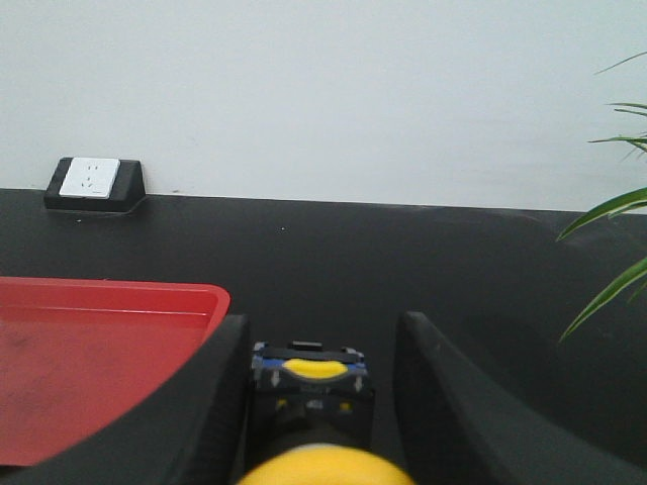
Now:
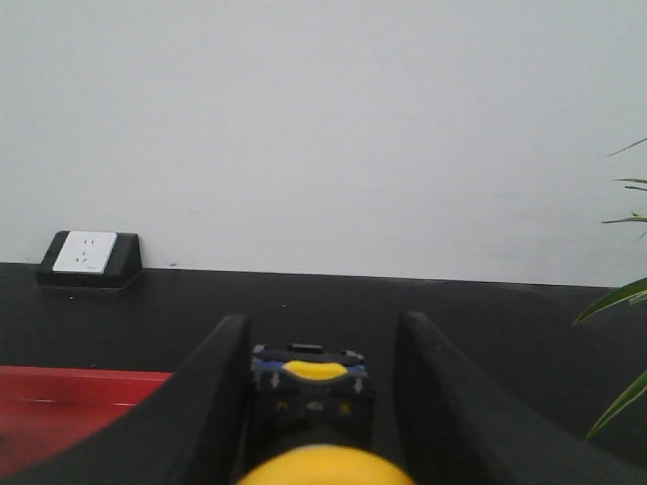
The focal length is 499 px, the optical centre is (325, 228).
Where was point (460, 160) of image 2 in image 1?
[456, 86]
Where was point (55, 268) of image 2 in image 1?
[61, 192]
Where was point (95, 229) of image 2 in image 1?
[98, 156]
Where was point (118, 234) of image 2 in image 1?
[121, 161]
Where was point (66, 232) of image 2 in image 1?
[69, 159]
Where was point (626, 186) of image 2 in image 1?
[615, 109]
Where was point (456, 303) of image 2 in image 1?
[447, 226]
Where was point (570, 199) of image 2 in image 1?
[562, 126]
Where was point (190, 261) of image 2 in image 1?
[192, 188]
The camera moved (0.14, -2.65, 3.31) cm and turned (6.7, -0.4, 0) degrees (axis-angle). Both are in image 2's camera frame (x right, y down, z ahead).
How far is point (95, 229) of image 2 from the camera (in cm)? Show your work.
Match in image 1: (98, 156)
Lens distortion: small
Corrected for the turn = (98, 156) rotated by (-6.7, 0.4, 0) degrees = (104, 215)
Disparity in y = 215 − 229 = -14 px
Pixels from centre = 215 − 228 = -13 px
Depth = (focal length × move down − pixels from centre × move ahead) ÷ disparity = (499 × (-2.65) − (-13) × 3.31) ÷ (-14) = (-1322.35 − (-43.03)) ÷ (-14) = -1279.32 ÷ (-14) = 91.4 cm
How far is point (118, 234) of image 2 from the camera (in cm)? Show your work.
Match in image 1: (121, 161)
Lens distortion: small
Corrected for the turn = (121, 161) rotated by (-6.7, 0.4, 0) degrees = (127, 220)
Disparity in y = 220 − 234 = -14 px
Pixels from centre = 220 − 228 = -8 px
Depth = (focal length × move down − pixels from centre × move ahead) ÷ disparity = (499 × (-2.65) − (-8) × 3.31) ÷ (-14) = (-1322.35 − (-26.48)) ÷ (-14) = -1295.87 ÷ (-14) = 92.6 cm
